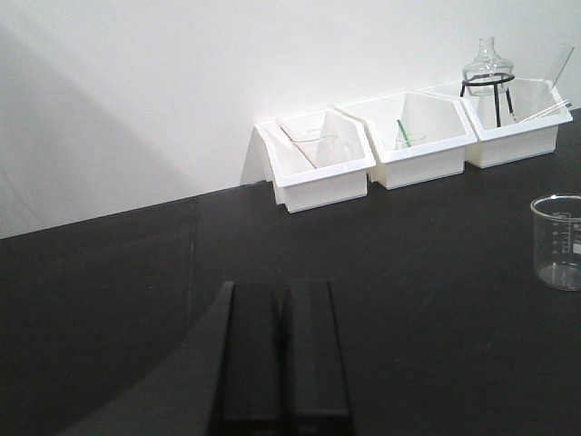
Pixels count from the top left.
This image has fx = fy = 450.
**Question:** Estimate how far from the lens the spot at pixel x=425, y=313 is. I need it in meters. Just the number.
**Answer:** 0.422

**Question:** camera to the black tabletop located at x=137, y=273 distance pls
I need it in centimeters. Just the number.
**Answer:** 60.9

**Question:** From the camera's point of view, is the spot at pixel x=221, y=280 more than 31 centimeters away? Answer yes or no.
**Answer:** yes

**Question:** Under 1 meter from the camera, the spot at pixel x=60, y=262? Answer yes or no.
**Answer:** yes

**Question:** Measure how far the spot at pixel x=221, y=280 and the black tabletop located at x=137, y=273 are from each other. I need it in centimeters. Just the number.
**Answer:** 13.5

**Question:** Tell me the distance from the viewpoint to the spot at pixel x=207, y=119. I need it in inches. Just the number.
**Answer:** 33.5

